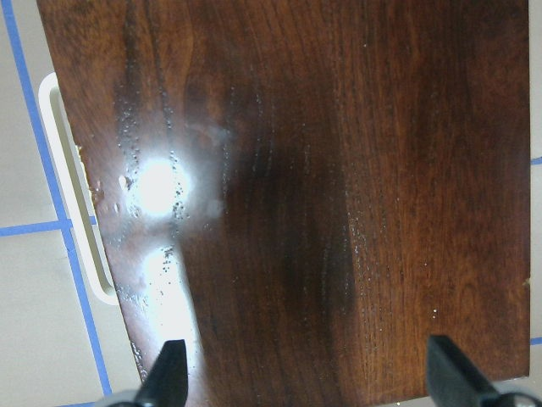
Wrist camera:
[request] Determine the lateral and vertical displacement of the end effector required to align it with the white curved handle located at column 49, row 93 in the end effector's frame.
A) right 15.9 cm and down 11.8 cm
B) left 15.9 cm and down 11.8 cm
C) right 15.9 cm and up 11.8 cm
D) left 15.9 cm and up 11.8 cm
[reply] D) left 15.9 cm and up 11.8 cm
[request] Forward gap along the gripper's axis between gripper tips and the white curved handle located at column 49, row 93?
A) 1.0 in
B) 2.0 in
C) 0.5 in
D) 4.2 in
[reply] D) 4.2 in
